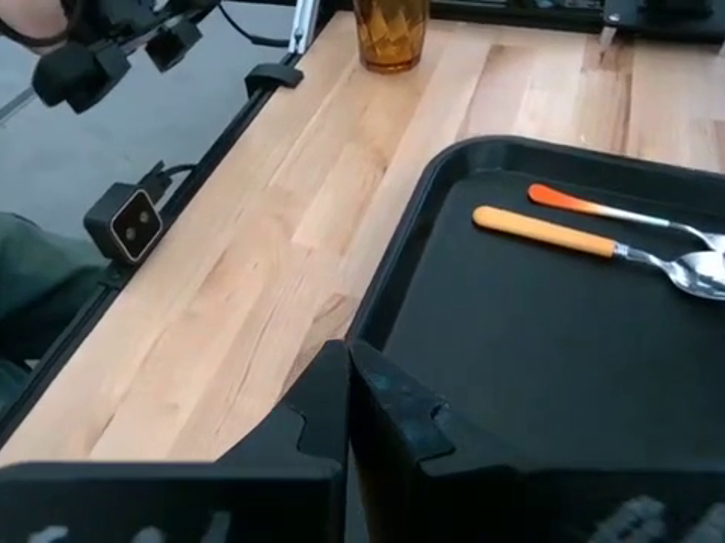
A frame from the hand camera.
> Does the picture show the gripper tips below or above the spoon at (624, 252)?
below
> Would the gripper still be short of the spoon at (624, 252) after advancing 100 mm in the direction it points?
yep
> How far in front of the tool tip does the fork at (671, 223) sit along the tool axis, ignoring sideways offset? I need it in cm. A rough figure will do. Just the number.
25
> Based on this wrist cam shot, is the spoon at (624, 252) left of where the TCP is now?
nope
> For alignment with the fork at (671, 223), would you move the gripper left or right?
right
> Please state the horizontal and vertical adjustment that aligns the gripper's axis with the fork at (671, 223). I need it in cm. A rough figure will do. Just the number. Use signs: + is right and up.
[26, -3]
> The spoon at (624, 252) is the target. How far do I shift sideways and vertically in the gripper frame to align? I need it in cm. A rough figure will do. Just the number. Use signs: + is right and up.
[21, -5]
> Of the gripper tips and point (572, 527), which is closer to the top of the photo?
the gripper tips
